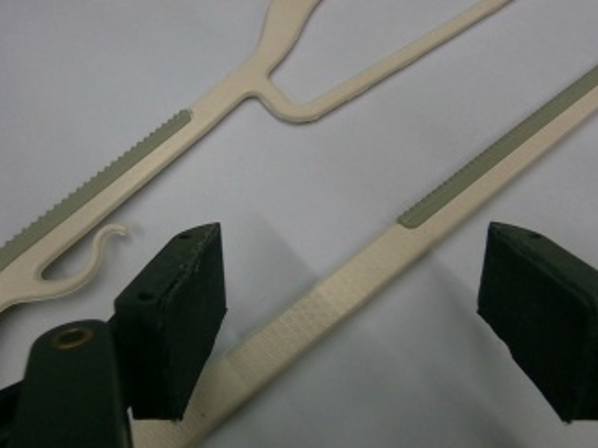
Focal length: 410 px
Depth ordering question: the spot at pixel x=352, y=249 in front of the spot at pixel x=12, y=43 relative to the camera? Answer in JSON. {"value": true}
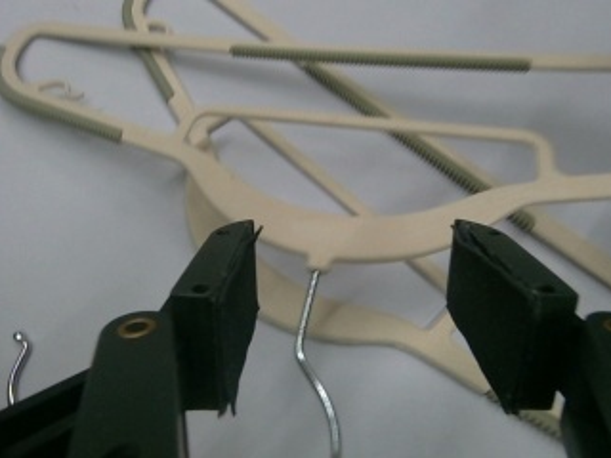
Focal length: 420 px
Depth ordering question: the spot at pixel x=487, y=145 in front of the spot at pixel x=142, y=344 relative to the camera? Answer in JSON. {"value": false}
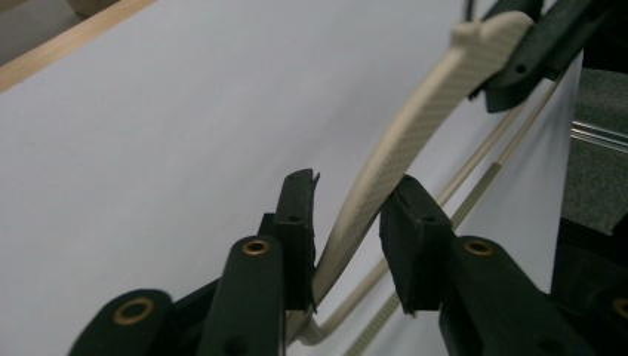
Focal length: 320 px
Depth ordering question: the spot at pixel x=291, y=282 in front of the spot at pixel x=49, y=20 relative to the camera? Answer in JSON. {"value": true}
